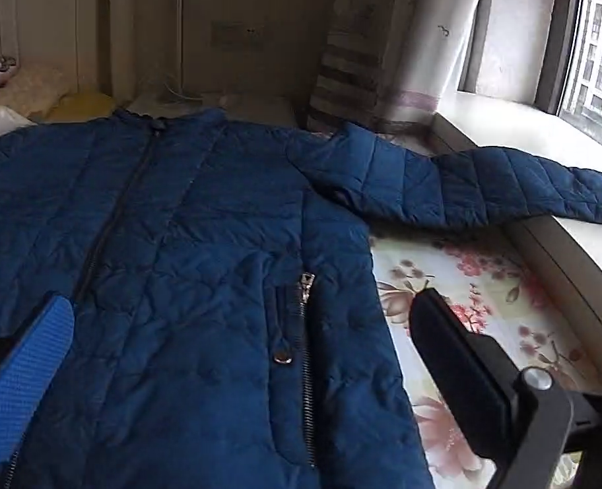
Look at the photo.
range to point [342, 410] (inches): 10.1
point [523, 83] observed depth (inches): 34.8
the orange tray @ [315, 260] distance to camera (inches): No orange tray in view
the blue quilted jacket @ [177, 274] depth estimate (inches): 13.3
